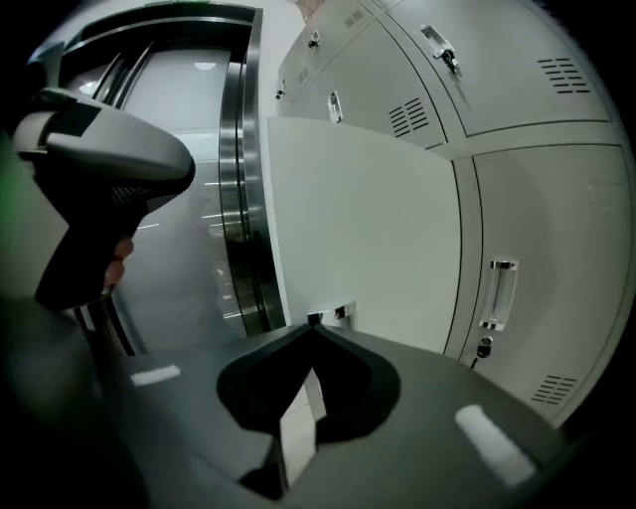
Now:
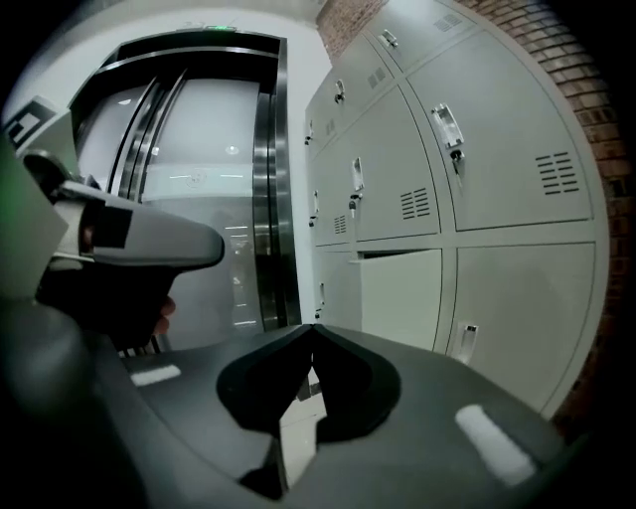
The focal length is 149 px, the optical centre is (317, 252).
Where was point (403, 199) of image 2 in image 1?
[393, 115]
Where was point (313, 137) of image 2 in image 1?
[285, 91]
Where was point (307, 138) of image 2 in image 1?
[279, 93]
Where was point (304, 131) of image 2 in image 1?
[276, 88]
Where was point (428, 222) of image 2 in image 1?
[429, 132]
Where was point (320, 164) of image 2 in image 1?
[293, 114]
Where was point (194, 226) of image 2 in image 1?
moved
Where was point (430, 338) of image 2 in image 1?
[452, 290]
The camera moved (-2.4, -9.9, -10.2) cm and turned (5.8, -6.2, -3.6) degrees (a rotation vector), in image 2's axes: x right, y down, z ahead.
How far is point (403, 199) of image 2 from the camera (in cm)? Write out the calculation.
Match in image 1: (393, 115)
Lens distortion: too large to triangulate
Depth by eye ~ 31.4 cm
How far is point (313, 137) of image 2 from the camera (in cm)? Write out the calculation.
Match in image 1: (285, 91)
Lens distortion: too large to triangulate
Depth by eye ~ 67.5 cm
